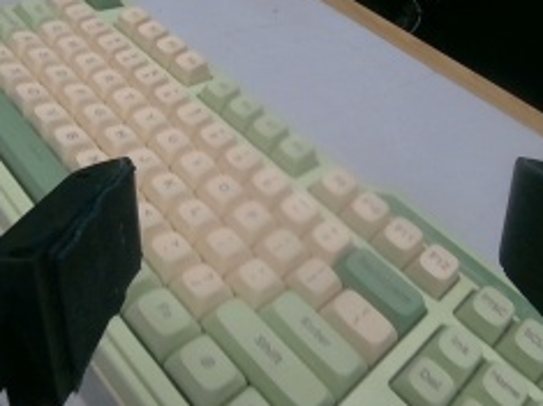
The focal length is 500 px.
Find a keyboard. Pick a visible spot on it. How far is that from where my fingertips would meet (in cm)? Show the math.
Where the fingertips would meet: at (320, 202), depth ~ 11.2 cm
Keyboard: at (317, 328), depth ~ 18.0 cm
Ahead = object depth - fingertip depth = 18.0 - 11.2 = 6.8 cm
Right of the fingertips ~ 0.4 cm
Down from the fingertips ~ 4.9 cm
Distance = sqrt(ahead**2 + right**2 + down**2) = sqrt(6.8**2 + 0.4**2 + 4.9**2) = 8.4 cm
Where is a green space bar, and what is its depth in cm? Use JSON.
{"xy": [31, 162], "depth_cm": 20.7}
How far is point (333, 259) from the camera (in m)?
0.206
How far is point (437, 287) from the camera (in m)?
0.205
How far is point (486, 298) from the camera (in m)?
0.200
